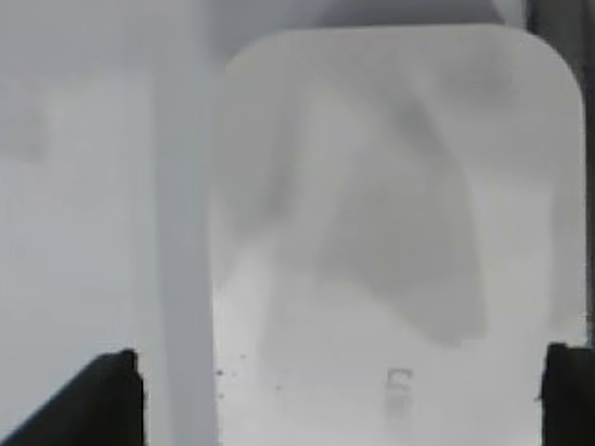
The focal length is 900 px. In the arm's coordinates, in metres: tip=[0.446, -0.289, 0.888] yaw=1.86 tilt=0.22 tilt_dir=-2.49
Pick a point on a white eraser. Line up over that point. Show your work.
White eraser: at (397, 344)
Where the gripper would land: (348, 341)
Error right in the image ≈ 0.008 m
Error up in the image ≈ 0.000 m
Image right, in the arm's axes = (cos(yaw), sin(yaw)) = (cos(1.86), sin(1.86)) = (-0.285, 0.958)
Image up, in the arm's axes = (-sin(yaw), cos(yaw)) = (-0.958, -0.285)
Move = error right × image right + error up × image up = 0.008 × (-0.285, 0.958) + 0.000 × (-0.958, -0.285) = (-0.002, 0.008) m
New position = tip + move = (0.446, -0.289) + (-0.002, 0.008) = (0.444, -0.281) m
Length of the move = √((-0.002)² + 0.008²) = 0.008 m
Lined up already (within 0.02 m)? 0.008 < 0.02, so yes
